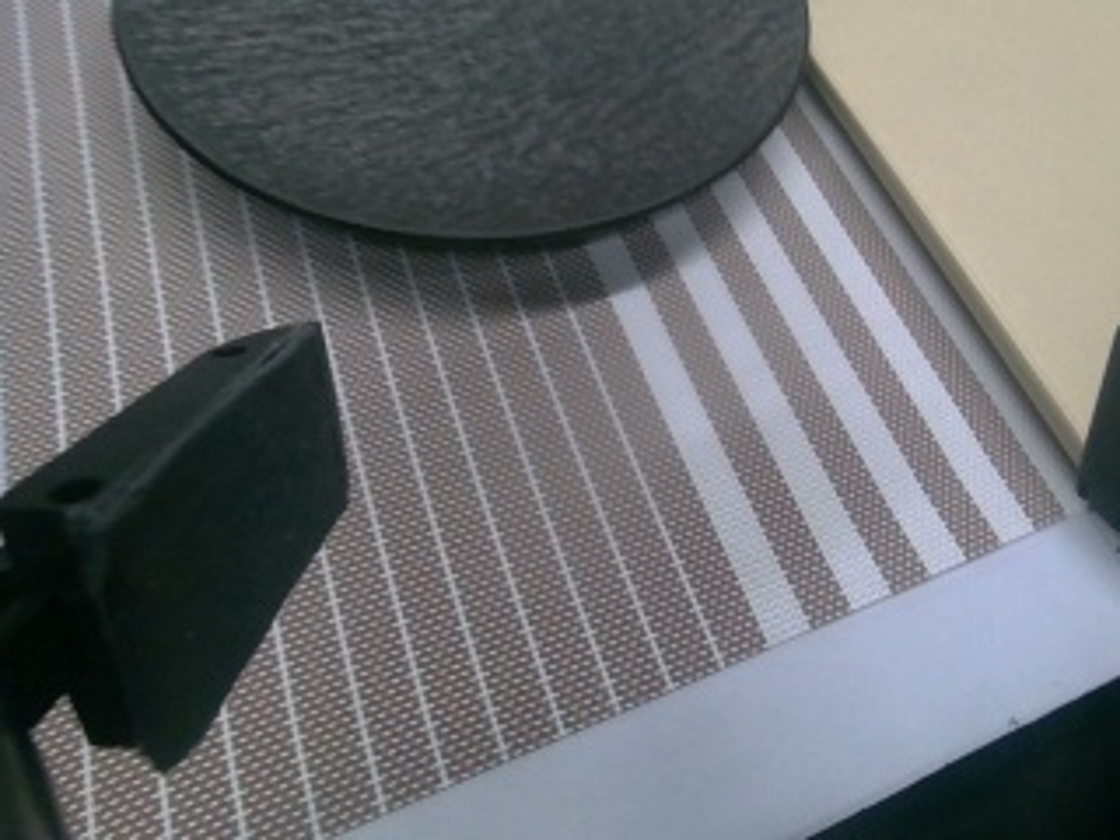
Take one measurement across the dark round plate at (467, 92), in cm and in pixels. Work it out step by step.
Physical size ≈ 16.7 cm
Edges: (159, 120), (778, 120)
Size in pixels = 778 − 159 = 619 px
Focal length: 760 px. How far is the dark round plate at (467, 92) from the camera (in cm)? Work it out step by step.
Distance from the camera = focal length × physical size / size in pixels = 760 × 16.7 / 619 = 20.5 cm
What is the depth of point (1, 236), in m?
0.200
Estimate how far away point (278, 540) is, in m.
0.076
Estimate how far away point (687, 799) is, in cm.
16.0
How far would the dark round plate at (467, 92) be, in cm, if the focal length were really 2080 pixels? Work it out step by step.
Distance from the camera = focal length × physical size / size in pixels = 2080 × 16.7 / 619 = 56.1 cm
